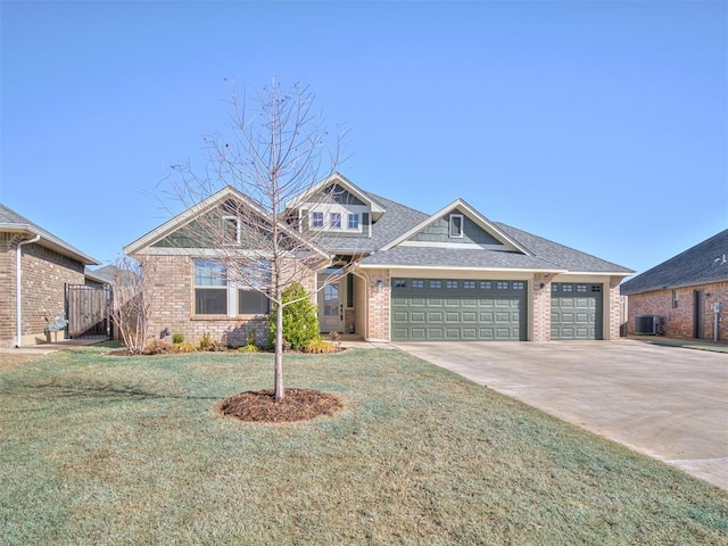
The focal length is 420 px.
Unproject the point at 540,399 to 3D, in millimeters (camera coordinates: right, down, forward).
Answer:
(2977, 2135, 7152)

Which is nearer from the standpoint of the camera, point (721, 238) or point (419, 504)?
point (419, 504)

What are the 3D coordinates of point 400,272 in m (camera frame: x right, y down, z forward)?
(1.37, -0.02, 15.70)

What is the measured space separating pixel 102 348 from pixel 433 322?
35.6ft

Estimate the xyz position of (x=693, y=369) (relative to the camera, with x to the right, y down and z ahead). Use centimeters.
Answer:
(839, 245, 1082)

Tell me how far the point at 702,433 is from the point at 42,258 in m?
17.6

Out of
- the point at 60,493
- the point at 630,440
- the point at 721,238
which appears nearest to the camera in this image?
the point at 60,493

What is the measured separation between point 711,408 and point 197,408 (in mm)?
7994

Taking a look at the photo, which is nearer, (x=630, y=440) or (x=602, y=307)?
(x=630, y=440)

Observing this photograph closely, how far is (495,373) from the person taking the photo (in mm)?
9484

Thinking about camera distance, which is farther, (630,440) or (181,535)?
(630,440)

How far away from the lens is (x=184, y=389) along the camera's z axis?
23.8 feet

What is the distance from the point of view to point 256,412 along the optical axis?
5.71 m

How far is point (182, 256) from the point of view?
42.0 ft

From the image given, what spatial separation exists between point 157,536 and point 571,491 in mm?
3417

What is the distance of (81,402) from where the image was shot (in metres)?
6.50

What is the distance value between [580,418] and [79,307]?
1741 cm

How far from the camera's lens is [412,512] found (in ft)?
11.2

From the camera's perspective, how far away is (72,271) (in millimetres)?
17234

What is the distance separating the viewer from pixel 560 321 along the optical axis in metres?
17.7

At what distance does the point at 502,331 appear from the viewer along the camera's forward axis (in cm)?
1661

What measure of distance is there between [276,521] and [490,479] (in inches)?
79.0

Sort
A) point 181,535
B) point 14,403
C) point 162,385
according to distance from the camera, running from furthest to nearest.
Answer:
point 162,385, point 14,403, point 181,535
